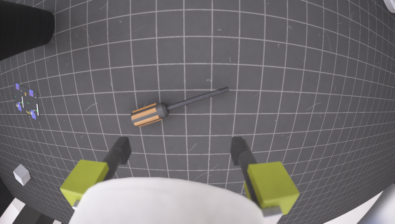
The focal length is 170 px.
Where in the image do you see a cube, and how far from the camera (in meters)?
[22, 174], 0.230 meters

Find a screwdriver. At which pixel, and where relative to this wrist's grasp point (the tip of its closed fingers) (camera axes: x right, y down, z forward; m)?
[163, 109], offset (-0.023, -0.027, 0.057)

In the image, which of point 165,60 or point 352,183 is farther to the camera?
point 352,183

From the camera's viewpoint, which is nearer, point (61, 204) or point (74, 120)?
point (74, 120)

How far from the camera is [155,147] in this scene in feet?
0.70

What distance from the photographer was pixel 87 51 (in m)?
0.16

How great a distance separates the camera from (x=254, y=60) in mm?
172

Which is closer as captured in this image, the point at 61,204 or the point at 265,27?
the point at 265,27

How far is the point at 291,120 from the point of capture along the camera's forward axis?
0.20m

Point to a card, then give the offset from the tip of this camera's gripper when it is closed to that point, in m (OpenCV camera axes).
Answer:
[26, 101], offset (-0.287, -0.043, 0.064)

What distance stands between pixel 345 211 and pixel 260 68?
24.75 inches

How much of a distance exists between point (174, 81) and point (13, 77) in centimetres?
31.3

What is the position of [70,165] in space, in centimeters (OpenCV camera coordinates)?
(-23.4, 9.8, 23.3)

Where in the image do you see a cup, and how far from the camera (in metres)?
(33, 33), 0.110 metres

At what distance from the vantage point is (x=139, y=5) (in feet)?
0.48

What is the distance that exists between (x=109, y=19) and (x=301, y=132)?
290 millimetres

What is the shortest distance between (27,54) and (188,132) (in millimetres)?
287

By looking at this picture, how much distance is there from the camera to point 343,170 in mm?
253

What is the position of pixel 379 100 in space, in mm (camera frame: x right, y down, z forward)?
(369, -24, 190)

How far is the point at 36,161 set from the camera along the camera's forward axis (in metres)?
0.24

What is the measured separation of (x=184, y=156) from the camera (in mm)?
220
